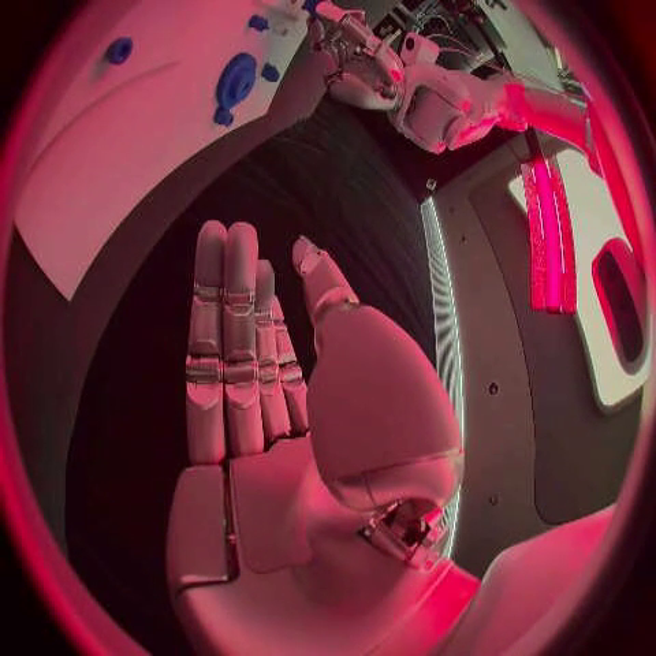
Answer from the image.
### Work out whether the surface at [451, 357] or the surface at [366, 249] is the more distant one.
surface at [451, 357]

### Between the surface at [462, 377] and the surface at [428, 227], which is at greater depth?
surface at [428, 227]

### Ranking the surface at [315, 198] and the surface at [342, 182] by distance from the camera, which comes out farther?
surface at [342, 182]

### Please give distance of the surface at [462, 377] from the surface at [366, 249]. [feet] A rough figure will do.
4

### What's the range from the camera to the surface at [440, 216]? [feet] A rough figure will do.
7

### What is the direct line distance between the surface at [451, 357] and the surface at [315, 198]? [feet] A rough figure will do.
5

